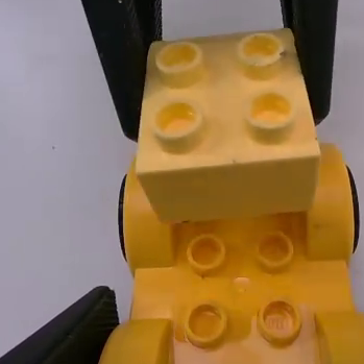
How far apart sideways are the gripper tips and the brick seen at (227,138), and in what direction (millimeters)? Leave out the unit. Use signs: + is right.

-4

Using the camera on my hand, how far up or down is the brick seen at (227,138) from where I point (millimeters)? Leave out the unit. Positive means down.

-44

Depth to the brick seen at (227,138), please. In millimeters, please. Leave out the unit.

73

